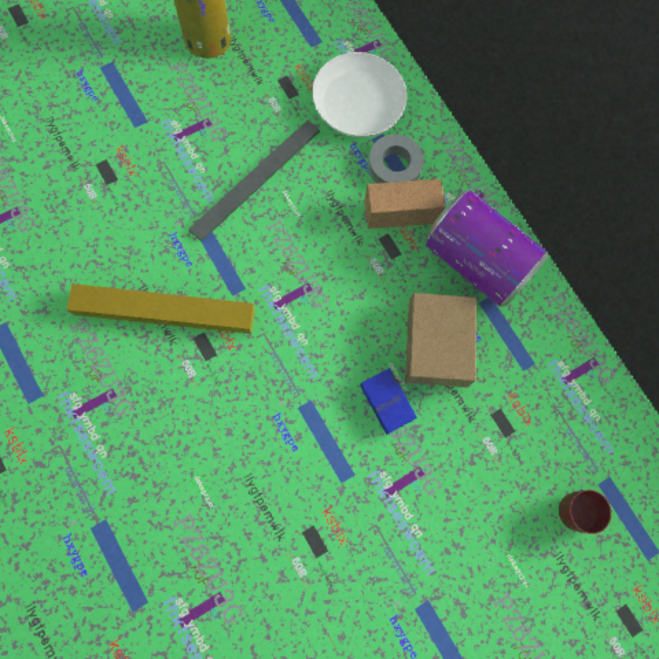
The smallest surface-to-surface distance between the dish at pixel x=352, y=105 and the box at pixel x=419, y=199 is 0.07m.
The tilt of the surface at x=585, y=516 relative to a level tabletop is 0 deg.
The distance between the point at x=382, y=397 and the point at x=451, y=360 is 0.08m.
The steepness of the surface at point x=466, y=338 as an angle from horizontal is 0 deg.
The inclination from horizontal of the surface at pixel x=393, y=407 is 0 deg.
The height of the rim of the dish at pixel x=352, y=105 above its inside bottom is 0.02m.
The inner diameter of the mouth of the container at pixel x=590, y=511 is 0.04m.
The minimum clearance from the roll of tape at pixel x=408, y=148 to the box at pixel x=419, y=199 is 0.01m.
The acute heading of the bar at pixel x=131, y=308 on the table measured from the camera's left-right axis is 6 deg.
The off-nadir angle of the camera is 15 deg.
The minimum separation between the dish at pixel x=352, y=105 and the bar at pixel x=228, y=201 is 0.01m.
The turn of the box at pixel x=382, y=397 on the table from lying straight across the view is 62 deg.
